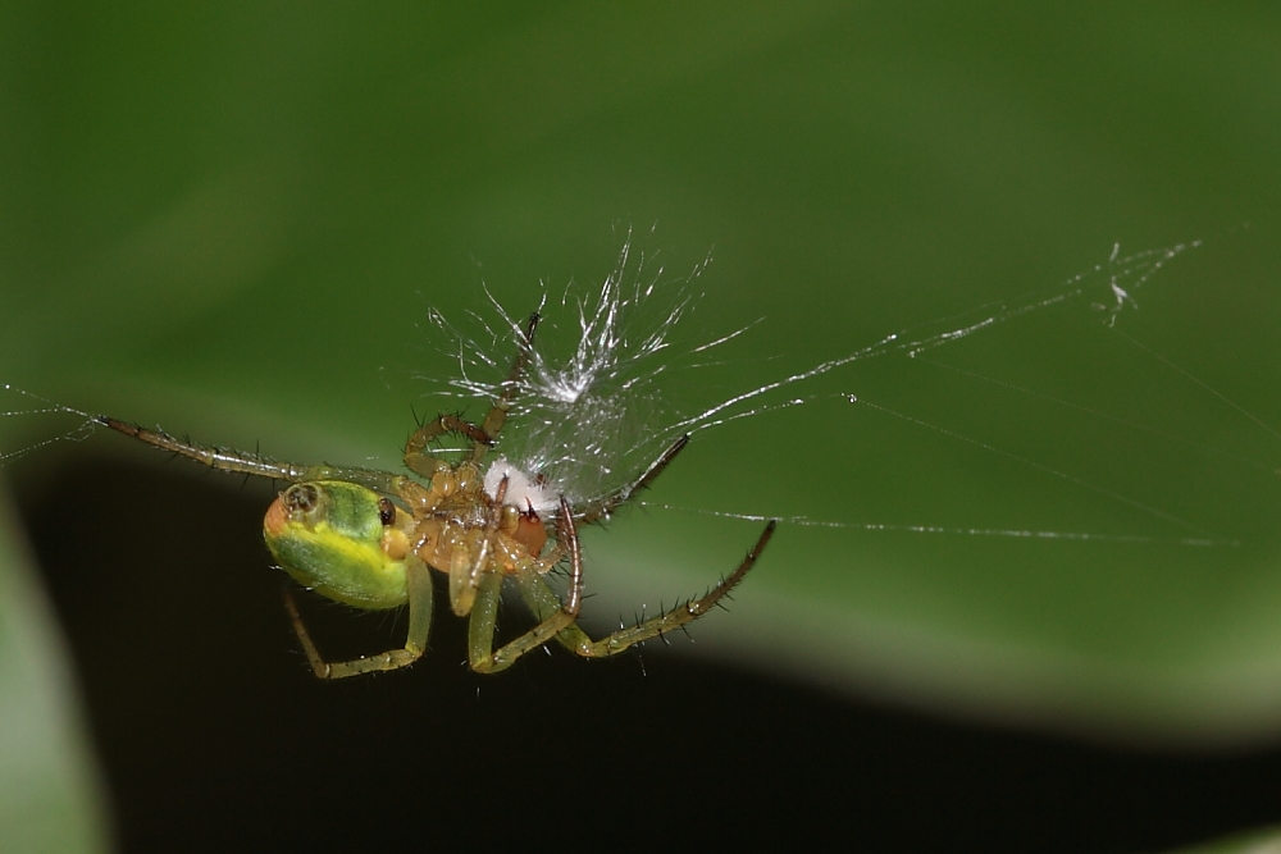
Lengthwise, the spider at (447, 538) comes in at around 13 millimeters.
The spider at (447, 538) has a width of 7 millimeters.
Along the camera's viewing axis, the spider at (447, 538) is 37 millimeters out.
